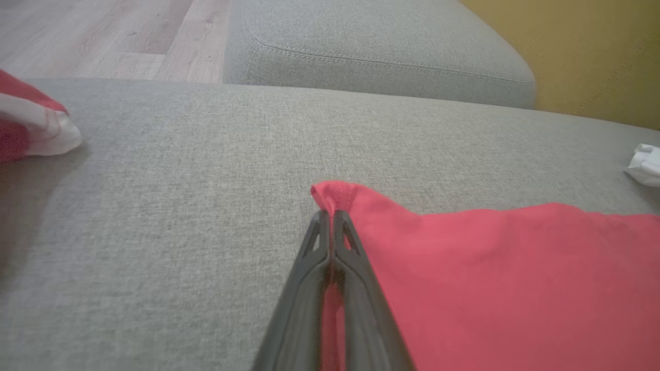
<question>Estimate, in the real 3D scene, the distance from point <103, 263> to point <397, 50>. Answer in m. Round it.</question>
<answer>0.41m.</answer>
<question>Estimate the distance from the camera to point <397, 50>. Answer in m. Round it.</question>
<answer>0.37m.</answer>
<question>Depth reading at point <60, 127>? Answer in m. Round it.</question>
<answer>0.12m.</answer>
<question>Tell me if point <484, 179> is nearer to the camera than 0.07m.</question>
<answer>No.</answer>
<question>what is distance of point <595, 152> to the camera
Answer in m. Round it.</question>
<answer>0.22m.</answer>
<question>Estimate the distance from the camera to point <103, 263>. Answer in m. Round it.</question>
<answer>0.10m.</answer>
<question>From the camera's point of view, which is nearer: point <354, 106> or point <61, 289>?</question>
<answer>Point <61, 289>.</answer>
